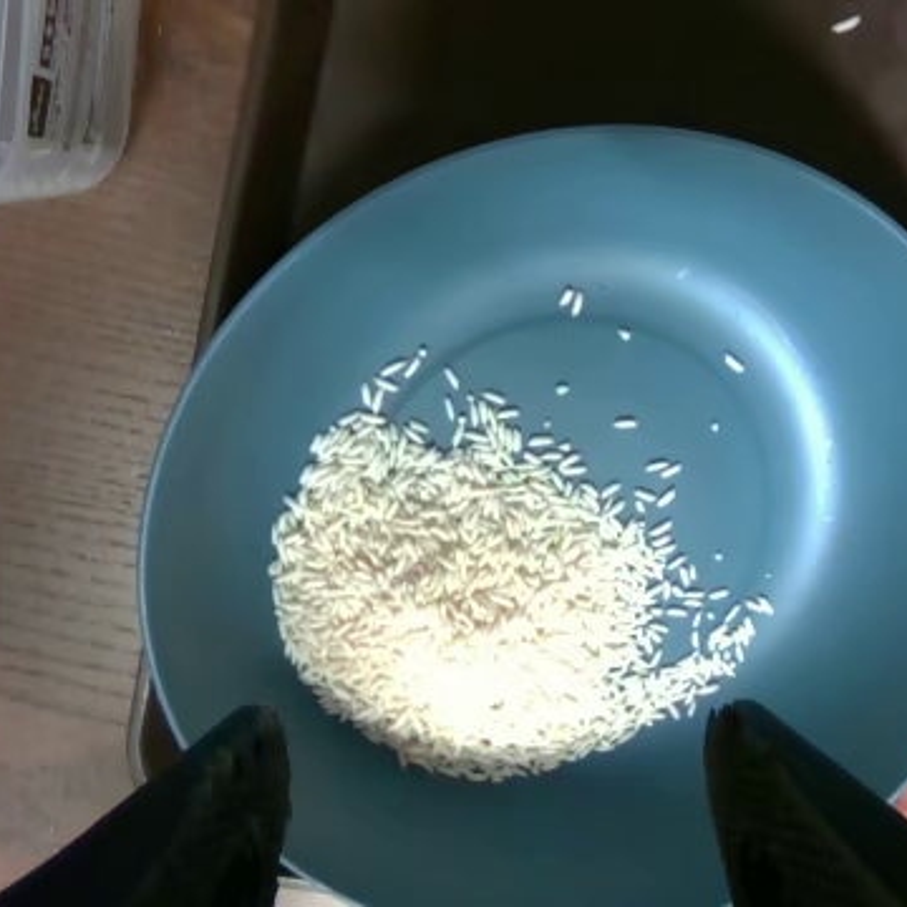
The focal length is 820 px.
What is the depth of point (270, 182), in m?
0.19
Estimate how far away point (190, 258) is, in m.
0.20
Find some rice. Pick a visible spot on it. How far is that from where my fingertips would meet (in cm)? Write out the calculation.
Where the fingertips would meet: pixel (491, 744), depth ~ 9.5 cm
Rice: pixel (469, 580), depth ~ 22.4 cm
Ahead = object depth - fingertip depth = 22.4 - 9.5 = 12.9 cm
Right of the fingertips ~ -0.7 cm
Down from the fingertips ~ 0.1 cm
Total distance = sqrt(ahead**2 + right**2 + down**2) = sqrt(12.9**2 + (-0.7)**2 + 0.1**2) = 12.9 cm
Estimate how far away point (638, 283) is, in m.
0.21
